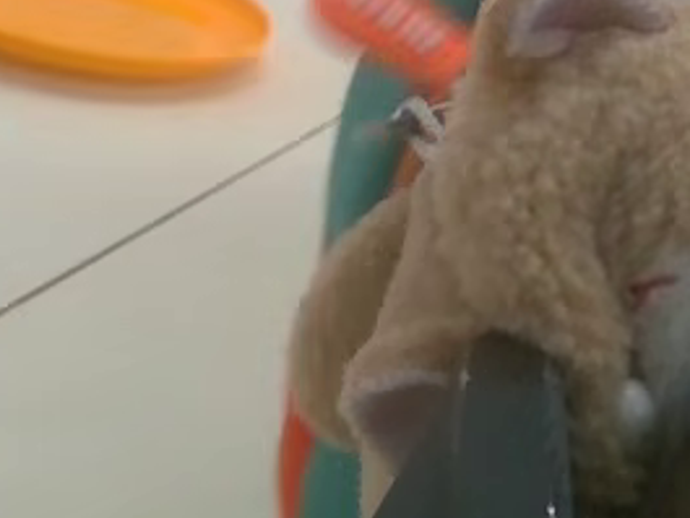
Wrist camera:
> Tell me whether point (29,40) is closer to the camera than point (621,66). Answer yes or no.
No
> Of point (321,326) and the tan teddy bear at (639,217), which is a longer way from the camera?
Point (321,326)
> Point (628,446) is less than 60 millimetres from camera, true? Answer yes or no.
No
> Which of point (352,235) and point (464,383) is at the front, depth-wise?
Point (464,383)
